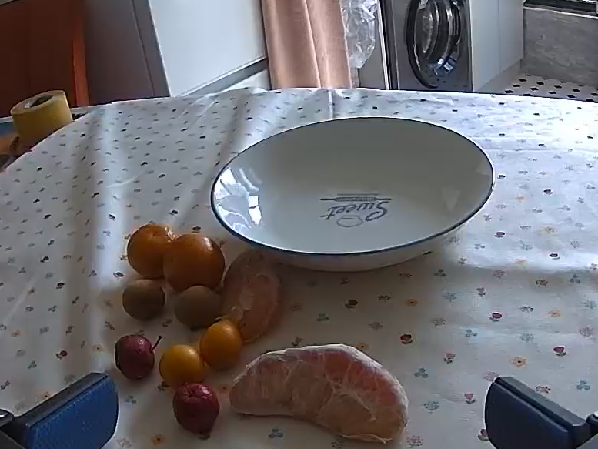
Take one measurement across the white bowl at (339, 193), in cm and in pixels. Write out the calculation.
Real size ≈ 20.0 cm
Opposite edges: (212, 200), (492, 187)
Apparent size = √((492 − 212)² + (200 − 187)²) = 280 px
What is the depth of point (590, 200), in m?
0.411
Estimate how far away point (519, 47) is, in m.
2.660
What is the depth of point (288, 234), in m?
0.425
